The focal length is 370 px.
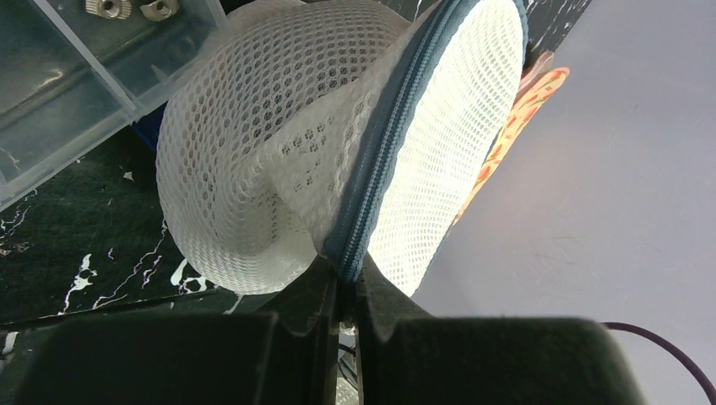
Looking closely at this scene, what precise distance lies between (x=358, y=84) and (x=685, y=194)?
707 mm

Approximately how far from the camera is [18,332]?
7.87 inches

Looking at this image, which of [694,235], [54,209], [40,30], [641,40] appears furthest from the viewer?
[641,40]

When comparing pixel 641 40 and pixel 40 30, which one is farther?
pixel 641 40

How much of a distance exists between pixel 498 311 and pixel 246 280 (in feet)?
2.144

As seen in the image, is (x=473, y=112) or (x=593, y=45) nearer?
(x=473, y=112)

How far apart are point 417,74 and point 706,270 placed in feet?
2.342

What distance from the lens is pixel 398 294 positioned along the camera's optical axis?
9.1cm

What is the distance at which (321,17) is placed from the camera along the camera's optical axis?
12.3cm

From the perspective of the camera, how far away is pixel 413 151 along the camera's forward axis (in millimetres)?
169

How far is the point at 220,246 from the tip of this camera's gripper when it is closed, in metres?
0.052

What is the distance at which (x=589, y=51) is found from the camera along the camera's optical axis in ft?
2.124

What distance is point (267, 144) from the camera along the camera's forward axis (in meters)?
0.116

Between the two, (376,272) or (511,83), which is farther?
(511,83)

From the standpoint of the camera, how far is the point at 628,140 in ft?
2.009

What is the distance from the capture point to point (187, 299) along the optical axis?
0.293 meters

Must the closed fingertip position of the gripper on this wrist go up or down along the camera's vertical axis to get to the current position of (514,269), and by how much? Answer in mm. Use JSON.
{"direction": "down", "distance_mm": 103}

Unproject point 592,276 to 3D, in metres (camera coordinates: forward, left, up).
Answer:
(0.629, -0.419, -0.122)

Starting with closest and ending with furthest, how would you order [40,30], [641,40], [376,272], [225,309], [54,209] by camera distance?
1. [376,272]
2. [40,30]
3. [54,209]
4. [225,309]
5. [641,40]

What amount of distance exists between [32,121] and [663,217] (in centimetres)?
77.3

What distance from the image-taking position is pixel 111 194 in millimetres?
190

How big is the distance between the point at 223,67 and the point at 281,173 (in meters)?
0.046

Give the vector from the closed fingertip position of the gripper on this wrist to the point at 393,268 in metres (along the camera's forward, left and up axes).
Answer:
(0.041, -0.024, -0.015)

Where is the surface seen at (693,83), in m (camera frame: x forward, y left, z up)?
(0.576, -0.547, 0.197)

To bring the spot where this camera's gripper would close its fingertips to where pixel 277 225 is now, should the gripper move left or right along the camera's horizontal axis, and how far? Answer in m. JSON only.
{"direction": "left", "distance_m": 0.026}

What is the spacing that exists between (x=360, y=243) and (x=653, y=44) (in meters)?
0.762

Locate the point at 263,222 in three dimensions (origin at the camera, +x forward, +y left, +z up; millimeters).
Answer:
(140, 34, -6)
